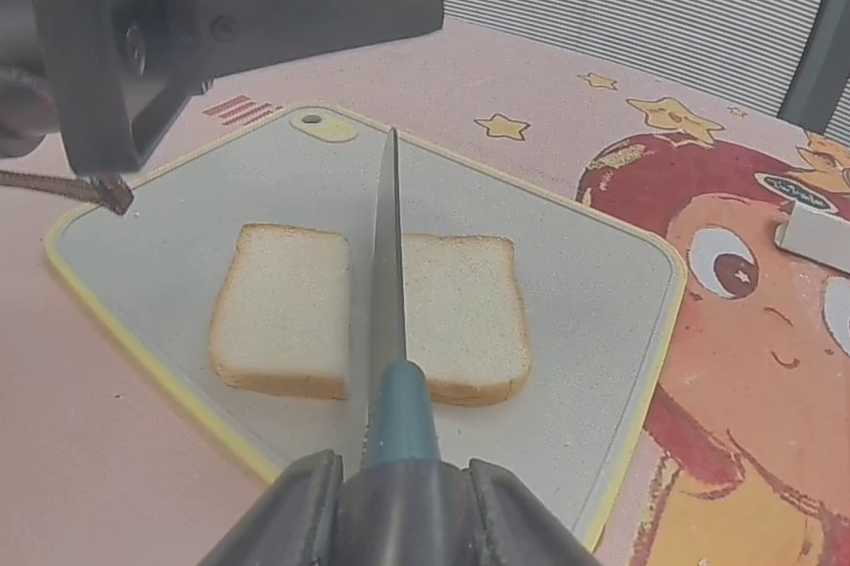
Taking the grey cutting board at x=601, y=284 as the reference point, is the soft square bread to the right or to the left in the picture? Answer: left
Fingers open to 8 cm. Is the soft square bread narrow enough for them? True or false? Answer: true
